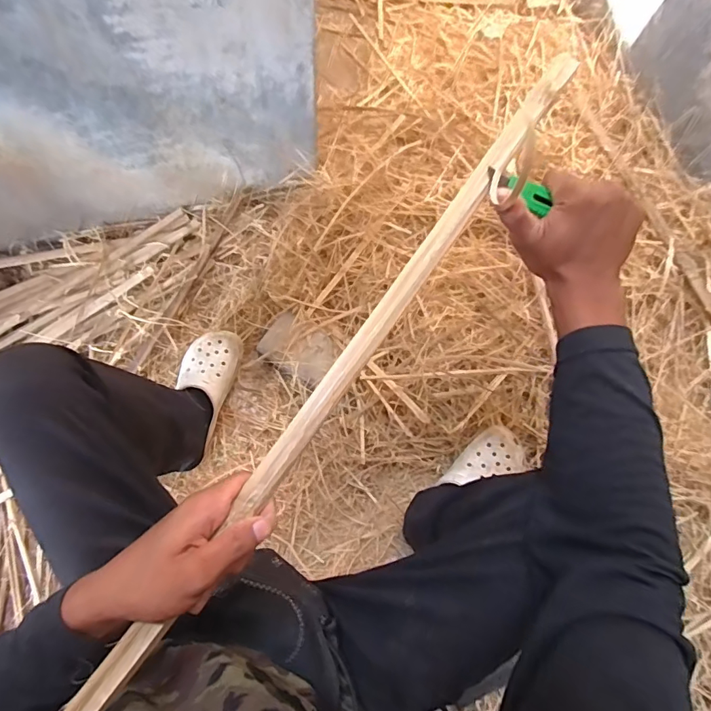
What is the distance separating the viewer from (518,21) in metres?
1.202

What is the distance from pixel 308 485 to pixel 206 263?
479 mm

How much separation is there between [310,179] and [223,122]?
0.194 metres

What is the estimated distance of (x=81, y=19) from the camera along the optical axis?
0.590m

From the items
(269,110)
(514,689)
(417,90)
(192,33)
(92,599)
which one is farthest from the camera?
(417,90)

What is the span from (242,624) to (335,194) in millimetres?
769

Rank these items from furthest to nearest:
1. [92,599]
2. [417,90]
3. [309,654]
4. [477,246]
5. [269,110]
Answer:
[417,90] → [477,246] → [269,110] → [309,654] → [92,599]

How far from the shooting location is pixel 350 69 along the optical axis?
1.155 m

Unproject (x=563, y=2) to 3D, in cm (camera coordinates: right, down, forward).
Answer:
(46.4, -79.4, 118.6)

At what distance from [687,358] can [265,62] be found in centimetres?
80.9

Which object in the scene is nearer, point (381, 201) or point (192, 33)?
point (192, 33)

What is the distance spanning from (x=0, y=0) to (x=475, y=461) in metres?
0.906

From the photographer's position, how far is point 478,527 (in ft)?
1.605

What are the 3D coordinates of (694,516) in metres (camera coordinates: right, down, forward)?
(0.515, 0.252, 0.753)

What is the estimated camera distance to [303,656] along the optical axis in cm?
44.1

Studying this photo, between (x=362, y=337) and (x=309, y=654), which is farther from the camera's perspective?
(x=309, y=654)

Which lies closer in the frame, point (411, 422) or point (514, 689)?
point (514, 689)

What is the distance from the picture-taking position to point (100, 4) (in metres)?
0.590

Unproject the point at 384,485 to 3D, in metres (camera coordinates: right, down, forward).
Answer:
(0.052, 0.244, 0.862)

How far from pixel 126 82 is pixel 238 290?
0.367 metres

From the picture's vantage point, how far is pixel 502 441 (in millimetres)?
808

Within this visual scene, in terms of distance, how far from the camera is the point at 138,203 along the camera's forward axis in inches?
36.31

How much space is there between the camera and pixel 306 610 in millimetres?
461
